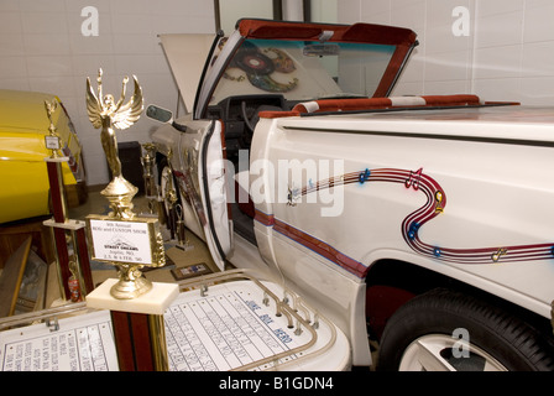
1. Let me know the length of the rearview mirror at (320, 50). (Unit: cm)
23 centimetres.
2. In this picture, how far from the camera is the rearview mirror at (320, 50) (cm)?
360 centimetres.
